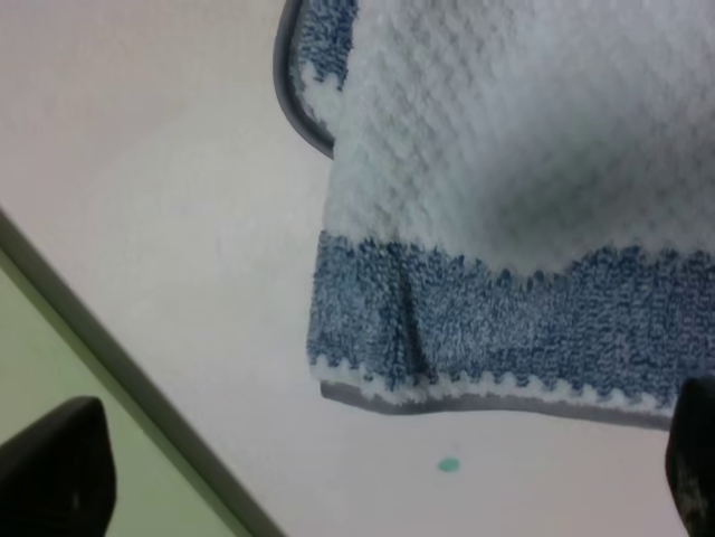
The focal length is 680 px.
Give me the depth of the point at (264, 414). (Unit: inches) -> Approximately 11.6 in.
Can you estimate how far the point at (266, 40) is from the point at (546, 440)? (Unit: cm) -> Approximately 18.1 cm.
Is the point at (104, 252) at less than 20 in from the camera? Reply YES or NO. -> YES.
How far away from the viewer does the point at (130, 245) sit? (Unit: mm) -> Approximately 296 mm.
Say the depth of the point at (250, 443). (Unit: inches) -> Approximately 11.8 in.
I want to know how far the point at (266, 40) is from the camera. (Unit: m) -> Approximately 0.255 m.
